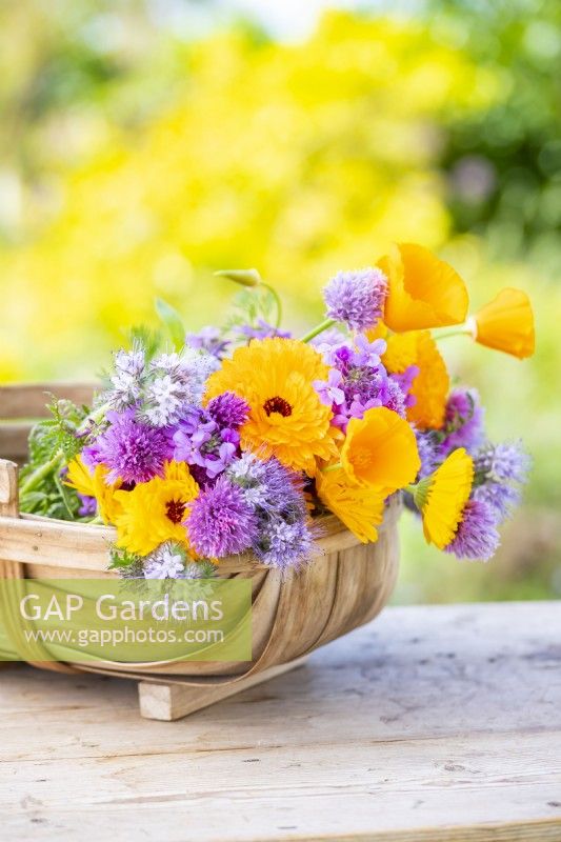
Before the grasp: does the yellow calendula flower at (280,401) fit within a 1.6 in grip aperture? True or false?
false
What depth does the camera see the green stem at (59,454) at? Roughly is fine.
31 in
